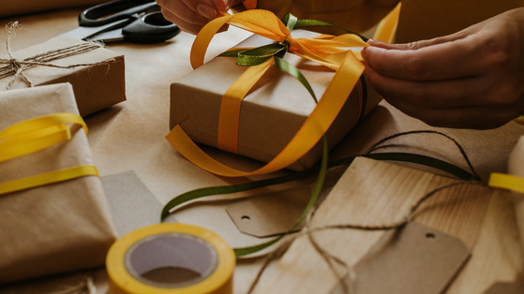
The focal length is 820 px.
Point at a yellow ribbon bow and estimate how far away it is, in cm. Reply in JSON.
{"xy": [247, 80], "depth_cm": 67.4}
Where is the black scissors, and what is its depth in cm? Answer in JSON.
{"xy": [125, 22], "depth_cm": 93.0}
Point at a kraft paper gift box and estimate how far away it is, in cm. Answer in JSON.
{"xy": [262, 106], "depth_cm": 64.7}
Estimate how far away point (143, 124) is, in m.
0.74
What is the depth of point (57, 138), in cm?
58.3
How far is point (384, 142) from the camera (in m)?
0.71
